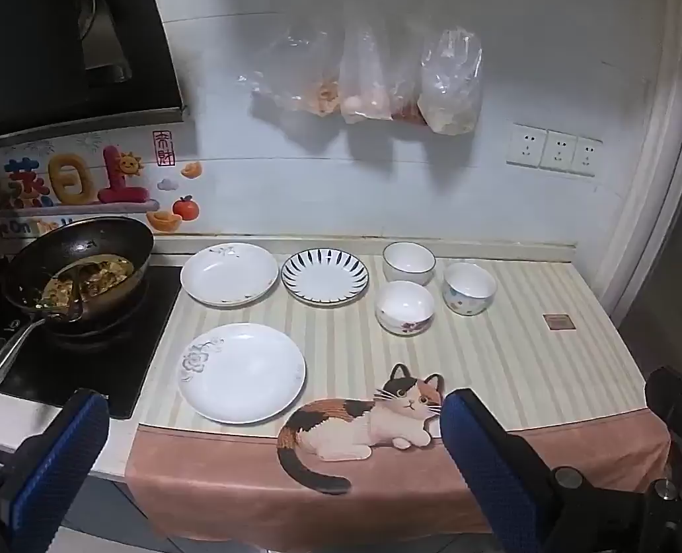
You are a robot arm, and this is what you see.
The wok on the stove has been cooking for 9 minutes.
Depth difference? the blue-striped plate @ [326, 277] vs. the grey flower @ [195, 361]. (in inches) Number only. 8.8
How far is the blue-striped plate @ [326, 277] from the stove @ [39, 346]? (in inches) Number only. 23.5
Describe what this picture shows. A kitchen counter with plates and bowls set out on a cloth with a cat picture, next to a stove with a wok of food, seen between two gripper fingers.
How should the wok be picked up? Hold it by its handle and keep it level so the food does not spill.
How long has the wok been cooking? The wok has been cooking for 9 minutes.
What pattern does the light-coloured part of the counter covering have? Beige and cream stripes
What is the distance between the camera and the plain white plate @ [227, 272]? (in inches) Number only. 33.0
